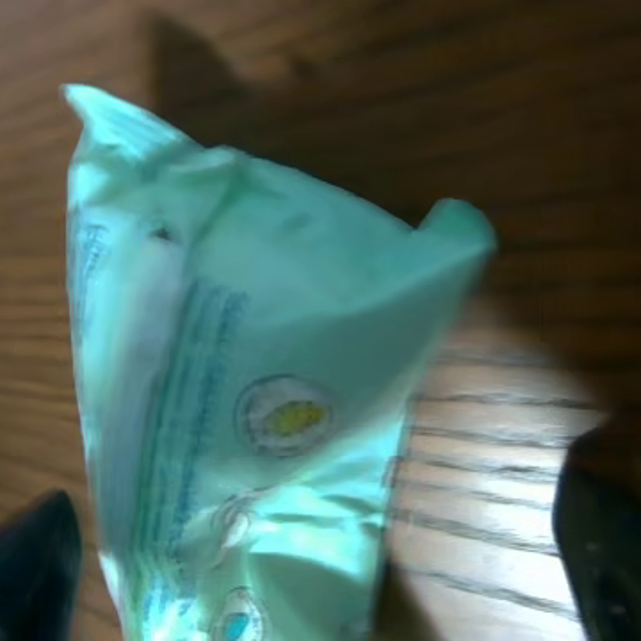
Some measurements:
Robot, how far up or down in your own frame do you need to shift to line up with the green packet at (266, 300) (cm)? Round it. Digits only. Use signs: + is up.

4

